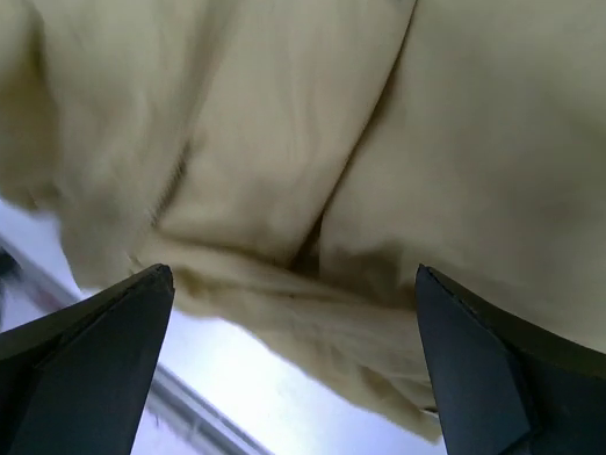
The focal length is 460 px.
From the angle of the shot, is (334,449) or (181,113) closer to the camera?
(181,113)

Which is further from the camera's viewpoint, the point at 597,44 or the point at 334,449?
the point at 334,449

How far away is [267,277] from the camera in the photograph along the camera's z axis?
8.08 inches

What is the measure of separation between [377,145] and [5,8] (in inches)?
9.28

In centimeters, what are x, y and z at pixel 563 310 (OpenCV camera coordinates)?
(10.5, 3.4, 18.0)

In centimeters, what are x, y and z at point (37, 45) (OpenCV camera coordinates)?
(-15.2, -10.4, 26.1)

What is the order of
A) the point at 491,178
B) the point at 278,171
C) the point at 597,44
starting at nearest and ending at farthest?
the point at 597,44 → the point at 491,178 → the point at 278,171

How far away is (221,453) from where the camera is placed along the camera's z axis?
0.324m

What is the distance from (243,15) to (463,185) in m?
0.121

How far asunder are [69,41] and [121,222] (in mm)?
102

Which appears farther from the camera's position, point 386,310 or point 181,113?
point 181,113

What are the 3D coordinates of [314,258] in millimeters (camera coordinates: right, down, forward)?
(6, 15, 227)

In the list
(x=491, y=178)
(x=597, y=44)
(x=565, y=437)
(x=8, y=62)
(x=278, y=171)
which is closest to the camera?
(x=565, y=437)

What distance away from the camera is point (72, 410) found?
0.291 ft

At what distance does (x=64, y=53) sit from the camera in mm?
250

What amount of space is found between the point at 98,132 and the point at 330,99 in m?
0.140

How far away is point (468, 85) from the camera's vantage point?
16.4 centimetres

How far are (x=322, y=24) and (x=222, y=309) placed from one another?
5.66 inches

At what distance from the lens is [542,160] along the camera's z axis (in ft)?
0.545

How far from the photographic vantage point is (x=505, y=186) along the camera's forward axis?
174 mm

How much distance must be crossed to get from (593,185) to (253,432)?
249 millimetres

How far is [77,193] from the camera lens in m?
0.265

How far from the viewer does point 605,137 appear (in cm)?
15.6
